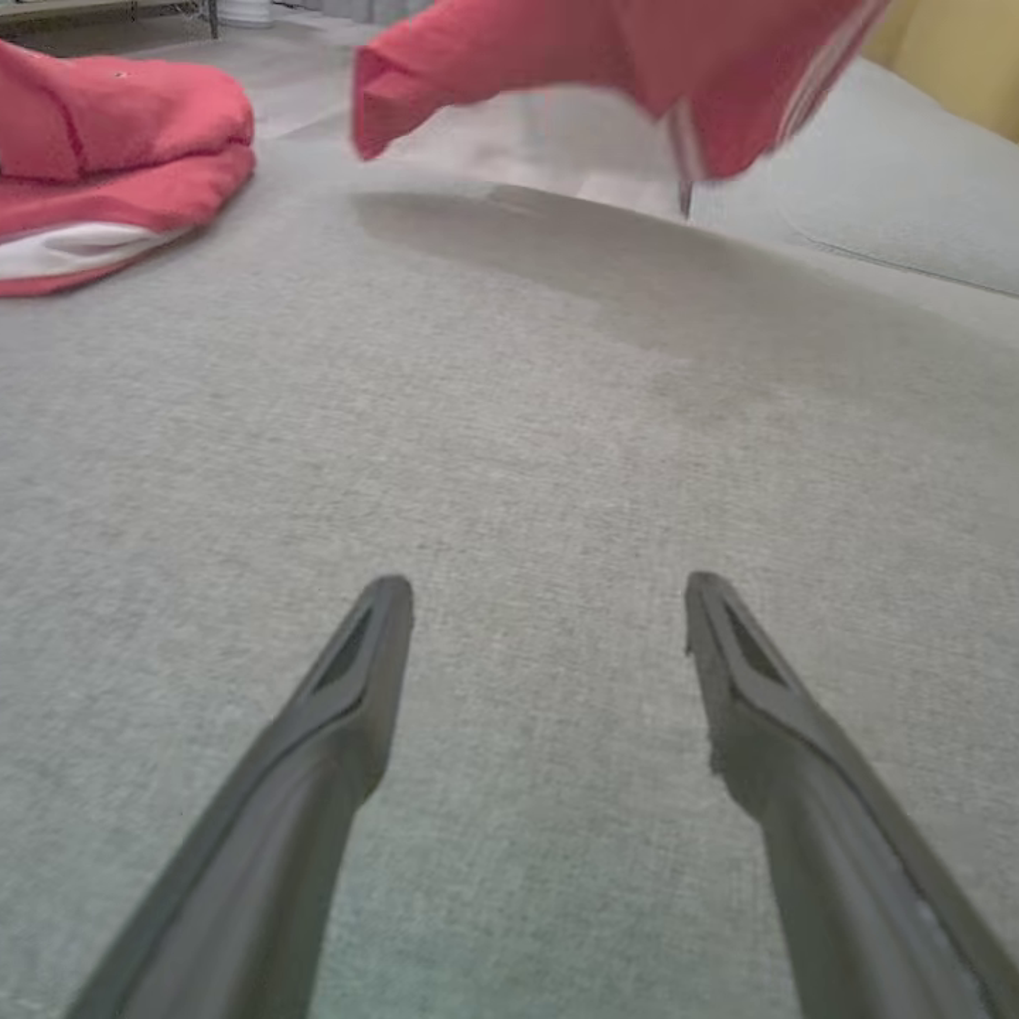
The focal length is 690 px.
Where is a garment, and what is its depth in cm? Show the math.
Location: (26, 164)
Opposite edges: (9, 294), (42, 55)
Apparent size = √((42 - 9)² + (294 - 55)²) = 241 px
Actual size ≈ 8.4 cm
Distance from the camera = focal length × actual size / apparent size = 690 × 8.4 / 241 = 24.0 cm
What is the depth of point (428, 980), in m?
0.119
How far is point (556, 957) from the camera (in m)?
0.123
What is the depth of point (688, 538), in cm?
19.2
